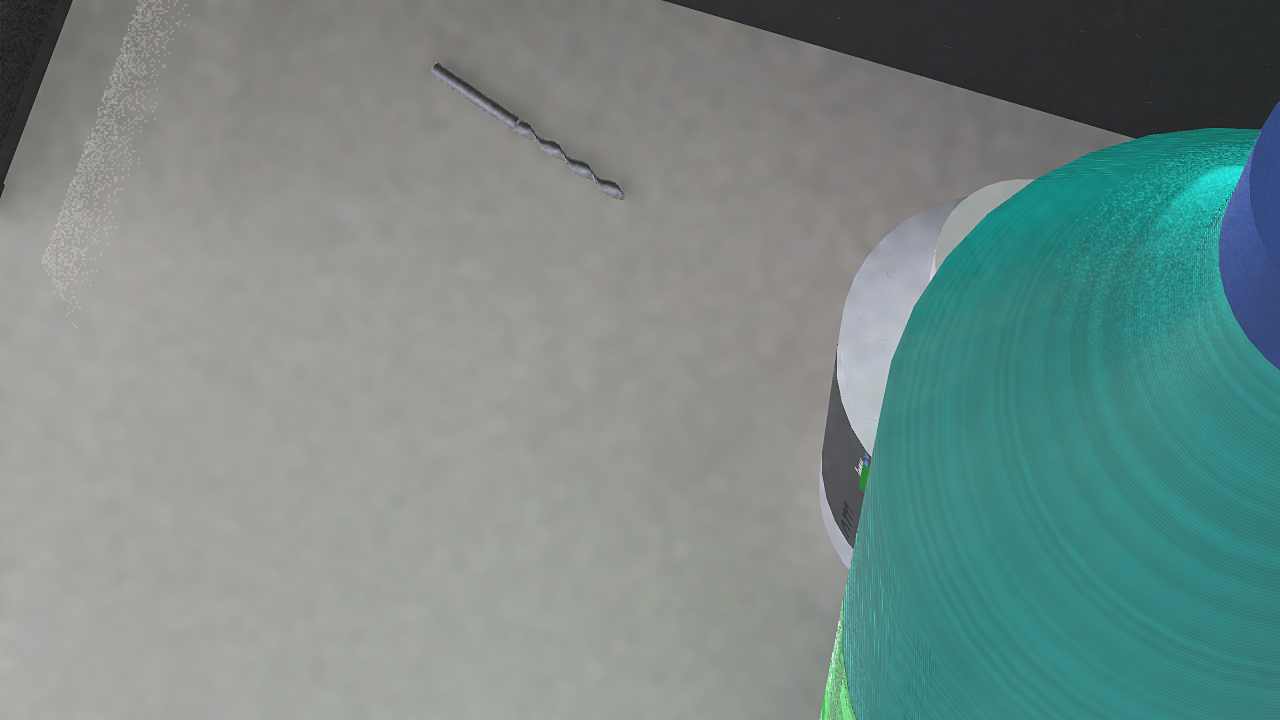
nearest pick (the spot at (880, 254), the spot at (645, 309)): The spot at (880, 254).
sensor-to-spot at (910, 298) distance: 0.479 metres.
distance from camera to the spot at (957, 9): 0.573 metres.
Euclidean distance the spot at (880, 254) to the spot at (1242, 9): 0.096 metres.
distance from the spot at (910, 298) to the spot at (645, 309): 0.117 metres.
the spot at (1241, 135) or the spot at (657, 154) nearer camera: The spot at (1241, 135).
